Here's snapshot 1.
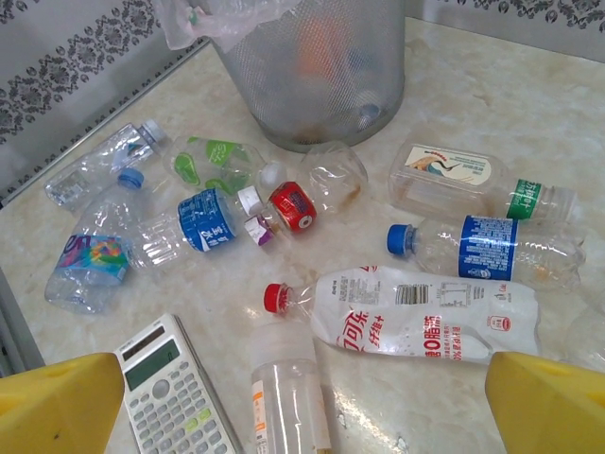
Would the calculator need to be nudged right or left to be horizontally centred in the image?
right
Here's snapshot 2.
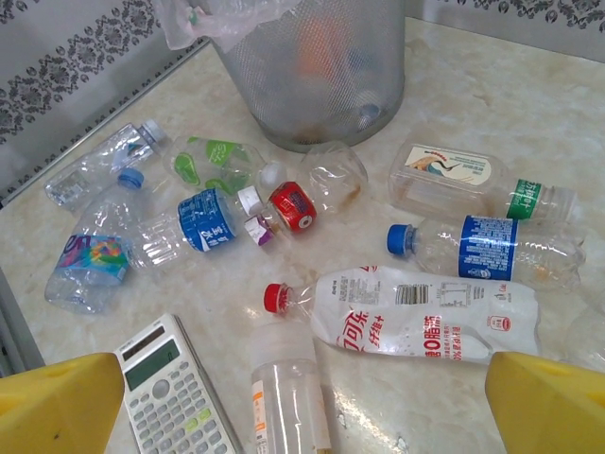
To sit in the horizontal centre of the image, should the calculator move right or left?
right
